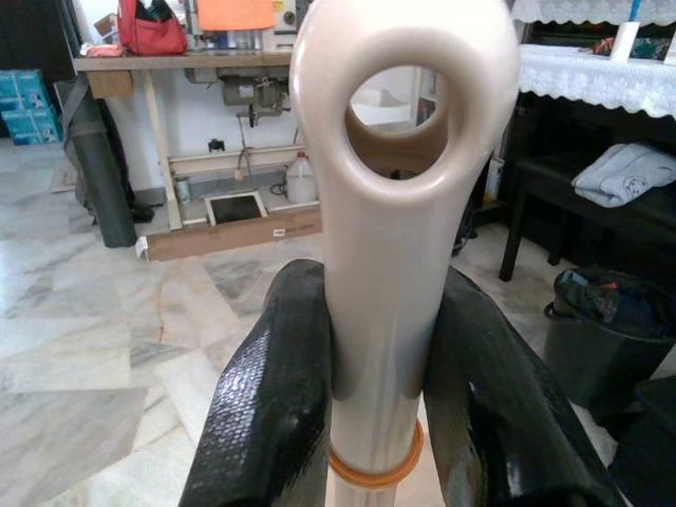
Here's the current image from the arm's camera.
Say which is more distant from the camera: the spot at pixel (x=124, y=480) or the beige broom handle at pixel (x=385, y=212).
The spot at pixel (x=124, y=480) is farther.
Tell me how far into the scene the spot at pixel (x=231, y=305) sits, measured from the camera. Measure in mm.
Close to 1367 millimeters.
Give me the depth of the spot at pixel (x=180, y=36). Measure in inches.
I'd estimate 57.1 inches.
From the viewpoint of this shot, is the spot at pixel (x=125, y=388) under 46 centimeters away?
No.
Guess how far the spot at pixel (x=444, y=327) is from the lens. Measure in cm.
I'd estimate 7.8 centimeters.
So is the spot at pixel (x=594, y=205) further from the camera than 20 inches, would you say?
Yes.
